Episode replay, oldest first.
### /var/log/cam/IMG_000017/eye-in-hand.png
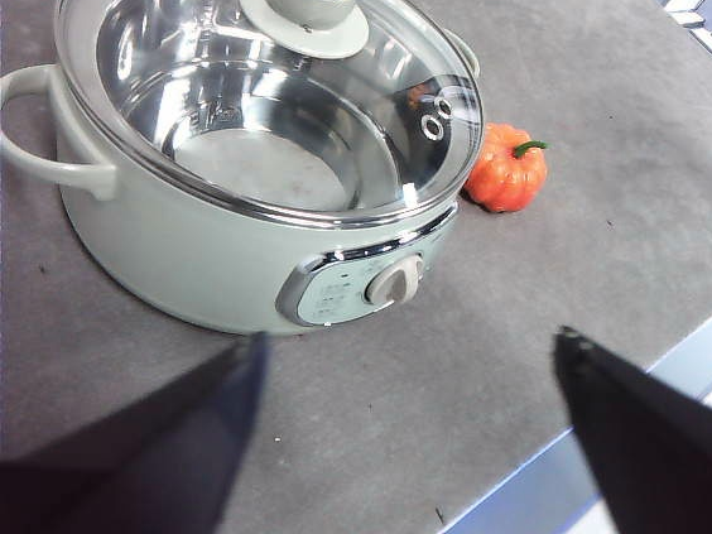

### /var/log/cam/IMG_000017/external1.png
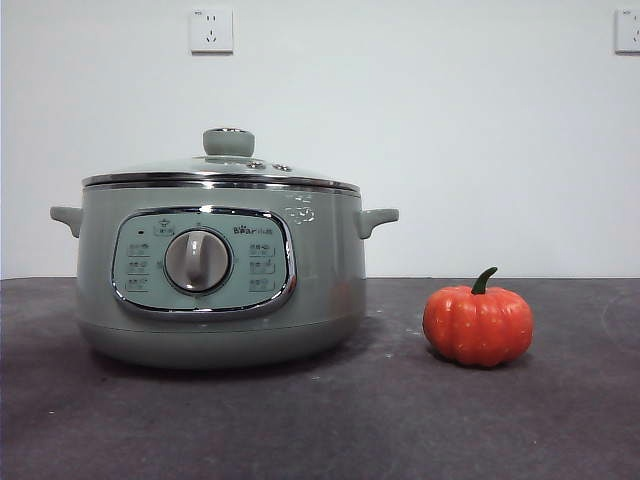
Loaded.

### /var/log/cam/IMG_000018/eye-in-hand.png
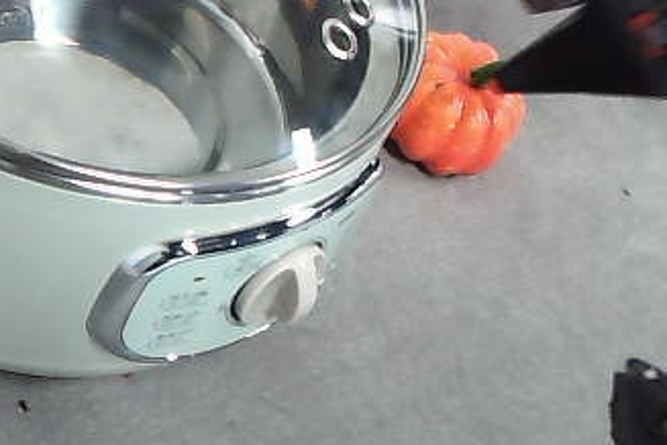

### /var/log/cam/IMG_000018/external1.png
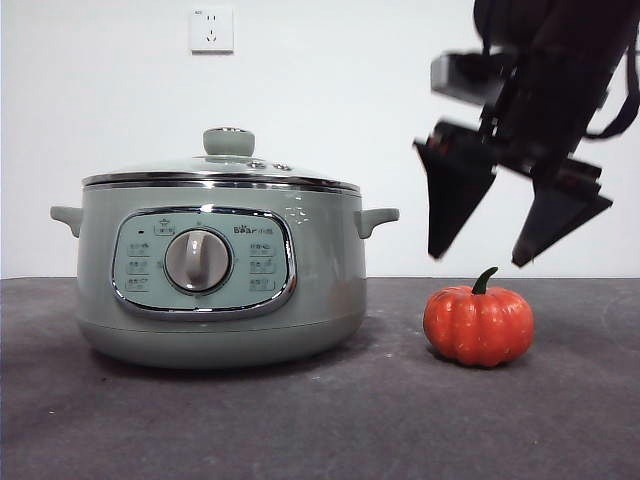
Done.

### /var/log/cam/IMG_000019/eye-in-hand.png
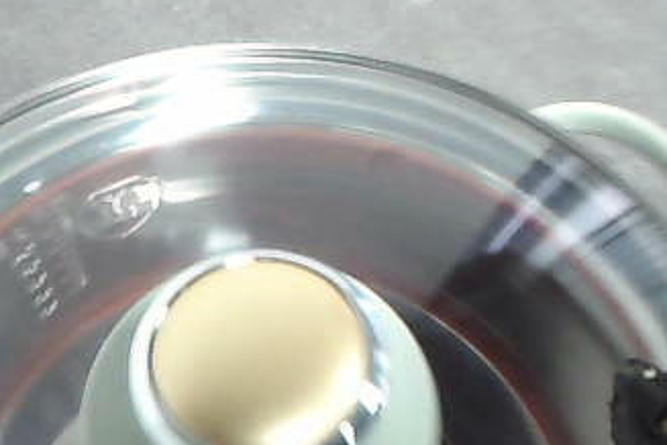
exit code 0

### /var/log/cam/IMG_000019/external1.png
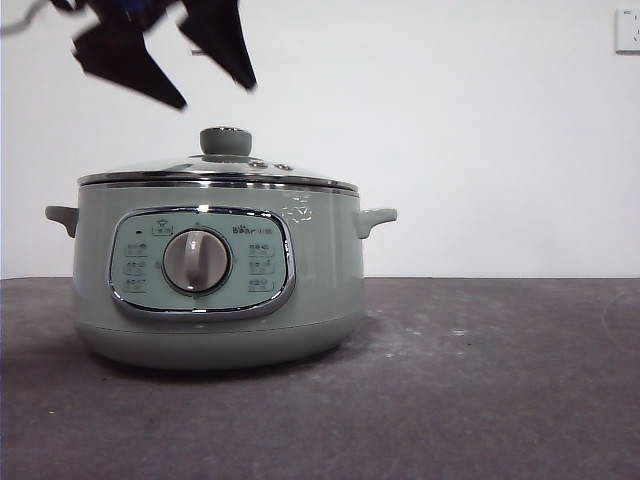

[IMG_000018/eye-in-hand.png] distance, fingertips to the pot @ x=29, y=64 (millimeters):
356
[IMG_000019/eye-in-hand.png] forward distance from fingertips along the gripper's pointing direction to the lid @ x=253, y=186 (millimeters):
151
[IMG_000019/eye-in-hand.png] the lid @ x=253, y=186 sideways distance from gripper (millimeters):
16 to the left
